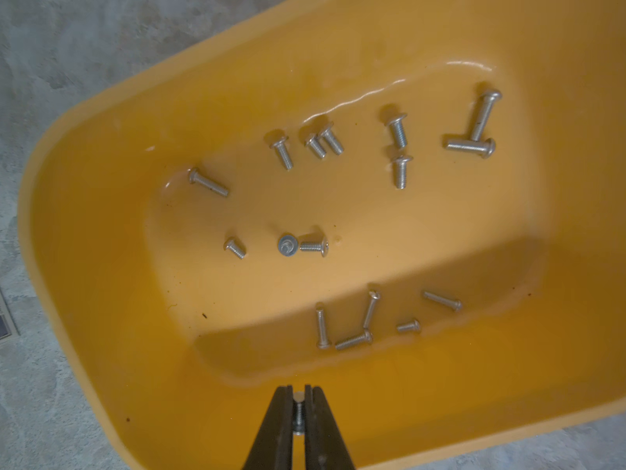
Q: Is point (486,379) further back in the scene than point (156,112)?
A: Yes
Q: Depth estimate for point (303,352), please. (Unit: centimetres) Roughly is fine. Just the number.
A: 16
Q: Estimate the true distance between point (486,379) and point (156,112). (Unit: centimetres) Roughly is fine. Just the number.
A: 18
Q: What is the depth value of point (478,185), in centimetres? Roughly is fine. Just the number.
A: 15
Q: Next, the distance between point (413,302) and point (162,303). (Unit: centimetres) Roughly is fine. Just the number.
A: 15
